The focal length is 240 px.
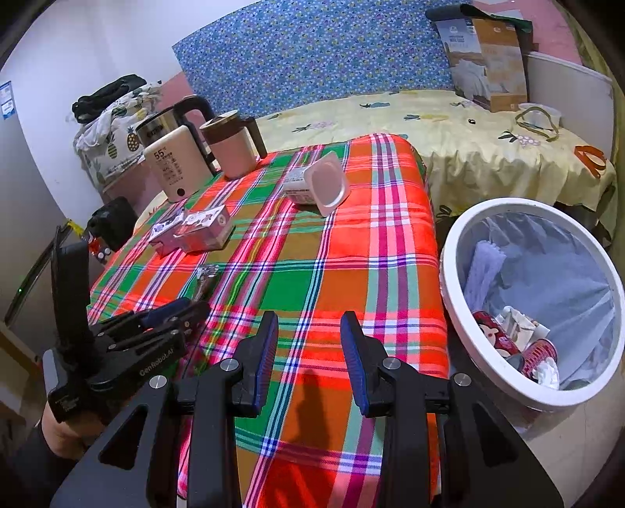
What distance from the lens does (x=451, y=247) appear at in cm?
18.9

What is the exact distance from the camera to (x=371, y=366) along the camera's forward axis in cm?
7.9

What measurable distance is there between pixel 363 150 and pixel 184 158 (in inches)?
15.20

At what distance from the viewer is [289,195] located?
302 mm

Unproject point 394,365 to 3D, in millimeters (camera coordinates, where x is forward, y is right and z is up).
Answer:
(77, 32, -38)

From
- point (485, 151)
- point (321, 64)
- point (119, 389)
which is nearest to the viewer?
point (119, 389)

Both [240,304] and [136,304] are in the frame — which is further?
[136,304]

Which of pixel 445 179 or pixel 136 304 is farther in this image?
pixel 445 179

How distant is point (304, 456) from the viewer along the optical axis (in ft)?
0.37

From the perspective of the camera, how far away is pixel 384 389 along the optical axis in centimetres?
7.0

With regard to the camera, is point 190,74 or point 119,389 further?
point 190,74

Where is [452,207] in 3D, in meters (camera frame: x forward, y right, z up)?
(0.558, 0.402, 0.142)

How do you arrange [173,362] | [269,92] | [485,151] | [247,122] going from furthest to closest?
[269,92] → [485,151] → [247,122] → [173,362]

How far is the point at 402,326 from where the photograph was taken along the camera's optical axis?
0.525ft

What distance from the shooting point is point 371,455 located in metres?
0.10

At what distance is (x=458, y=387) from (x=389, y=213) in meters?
0.22

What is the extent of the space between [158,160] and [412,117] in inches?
34.15

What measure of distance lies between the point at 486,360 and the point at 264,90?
162.5cm

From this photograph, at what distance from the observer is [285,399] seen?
14.6 cm

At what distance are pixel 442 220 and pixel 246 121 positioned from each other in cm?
55.9

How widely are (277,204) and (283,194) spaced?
0.03 meters

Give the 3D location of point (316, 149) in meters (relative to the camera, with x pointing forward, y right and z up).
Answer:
(0.454, 0.024, 0.223)

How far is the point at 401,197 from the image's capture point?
0.27 meters
